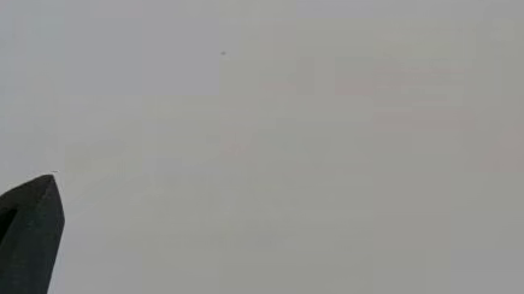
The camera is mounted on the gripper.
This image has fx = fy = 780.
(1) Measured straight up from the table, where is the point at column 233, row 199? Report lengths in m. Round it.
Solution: It's 0.00 meters up.
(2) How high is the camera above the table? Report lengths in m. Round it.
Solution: The camera is at 0.27 meters.
